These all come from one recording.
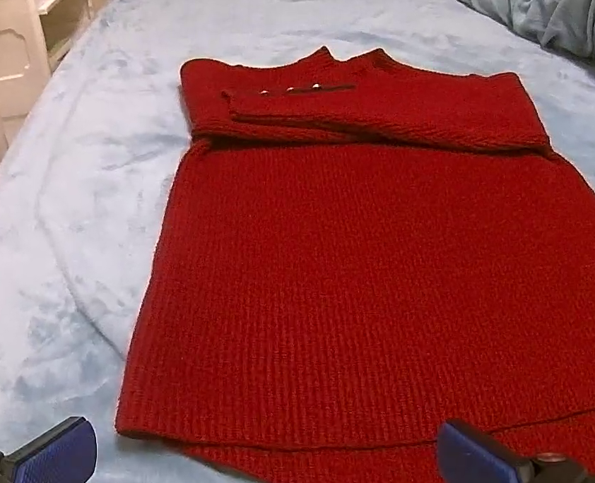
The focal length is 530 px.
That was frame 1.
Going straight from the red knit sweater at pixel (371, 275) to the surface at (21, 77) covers 1.068 metres.
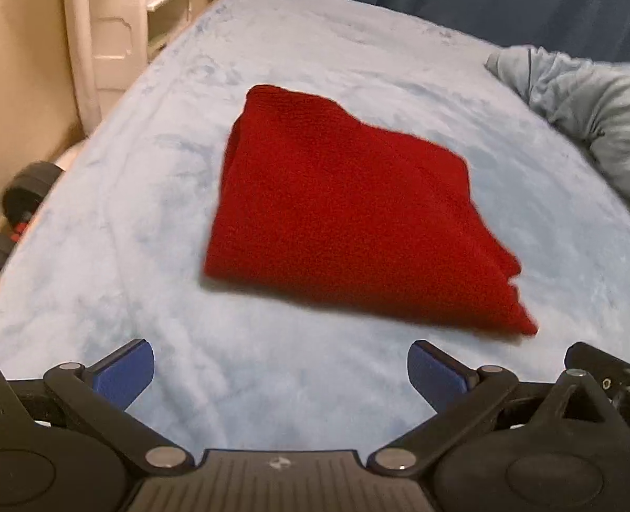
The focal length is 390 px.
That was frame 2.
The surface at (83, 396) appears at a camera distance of 0.073 metres.
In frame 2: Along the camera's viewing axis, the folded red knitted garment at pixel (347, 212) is 0.374 metres out.
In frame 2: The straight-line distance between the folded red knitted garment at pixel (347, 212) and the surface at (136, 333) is 0.222 metres.
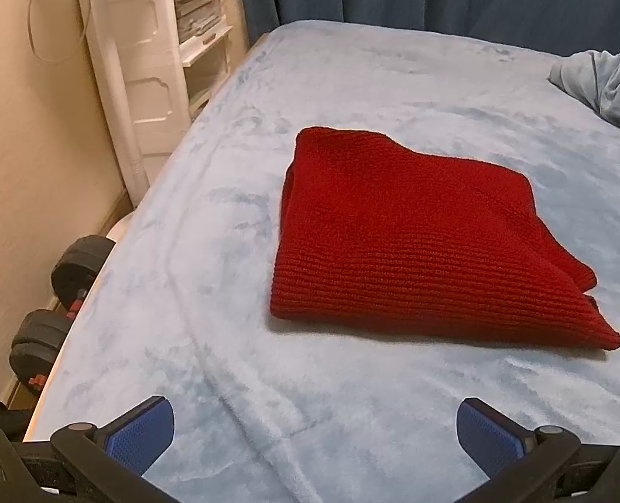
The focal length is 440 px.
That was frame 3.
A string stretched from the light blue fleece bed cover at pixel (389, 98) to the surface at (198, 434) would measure 0.744 metres.
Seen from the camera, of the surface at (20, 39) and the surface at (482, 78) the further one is the surface at (482, 78).
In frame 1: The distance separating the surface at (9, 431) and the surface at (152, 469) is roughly 0.104 metres.
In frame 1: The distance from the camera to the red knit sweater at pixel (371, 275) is 0.430 metres.
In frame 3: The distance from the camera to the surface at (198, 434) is 0.311 metres.
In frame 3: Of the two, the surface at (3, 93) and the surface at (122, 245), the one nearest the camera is the surface at (122, 245).
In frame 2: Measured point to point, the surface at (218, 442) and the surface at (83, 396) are 0.216 metres apart.
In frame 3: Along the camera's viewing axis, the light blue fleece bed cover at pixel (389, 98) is 0.843 metres out.
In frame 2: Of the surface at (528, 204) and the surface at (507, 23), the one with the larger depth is the surface at (507, 23).
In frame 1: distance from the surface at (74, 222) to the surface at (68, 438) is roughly 0.406 metres
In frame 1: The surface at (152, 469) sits 0.293 metres from the camera.
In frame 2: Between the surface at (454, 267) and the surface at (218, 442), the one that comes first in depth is the surface at (218, 442).
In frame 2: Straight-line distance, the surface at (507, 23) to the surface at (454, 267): 1.361 metres.
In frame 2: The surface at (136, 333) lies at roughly 0.294 metres from the camera.
